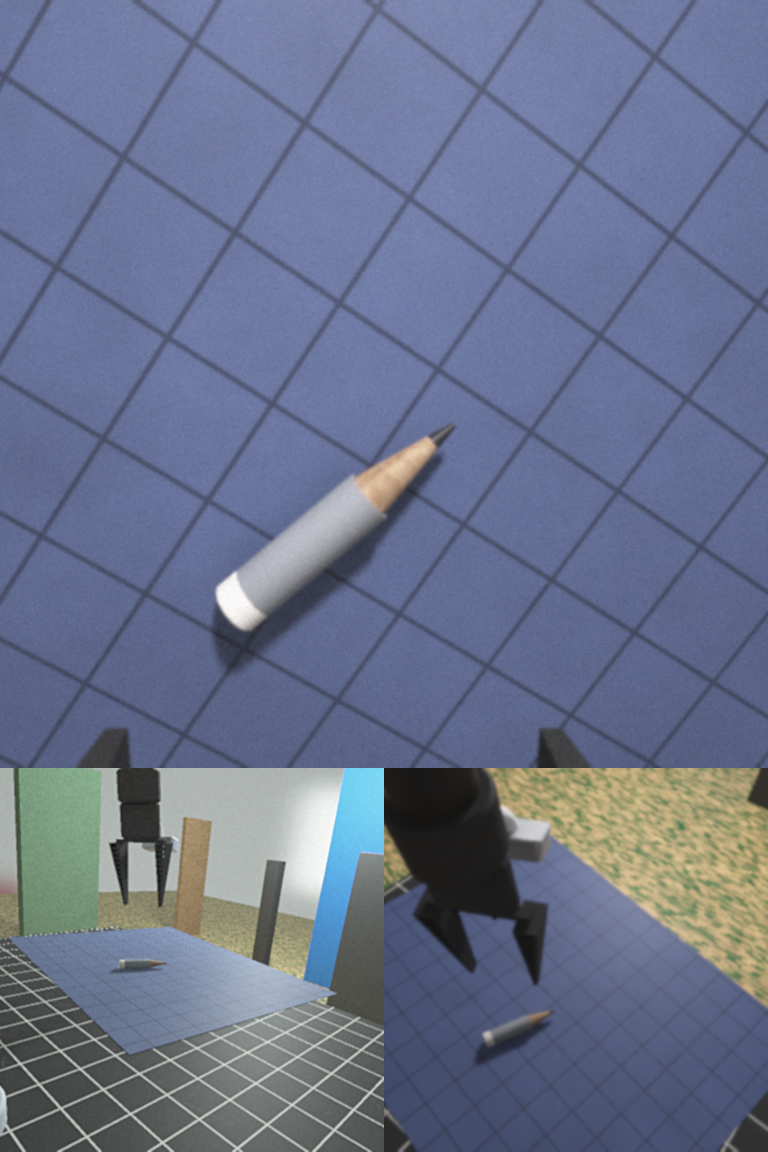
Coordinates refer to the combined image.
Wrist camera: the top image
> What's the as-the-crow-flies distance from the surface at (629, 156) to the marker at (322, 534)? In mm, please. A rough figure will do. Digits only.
153
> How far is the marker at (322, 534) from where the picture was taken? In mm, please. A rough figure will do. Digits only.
208
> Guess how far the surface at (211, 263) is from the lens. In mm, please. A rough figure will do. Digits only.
205
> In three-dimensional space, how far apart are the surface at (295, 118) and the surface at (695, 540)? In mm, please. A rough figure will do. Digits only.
198
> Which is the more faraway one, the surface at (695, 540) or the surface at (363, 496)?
surface at (695, 540)
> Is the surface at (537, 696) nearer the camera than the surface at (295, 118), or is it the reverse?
surface at (295, 118)
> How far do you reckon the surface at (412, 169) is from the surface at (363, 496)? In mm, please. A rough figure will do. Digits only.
102
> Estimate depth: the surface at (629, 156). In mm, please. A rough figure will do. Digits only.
218
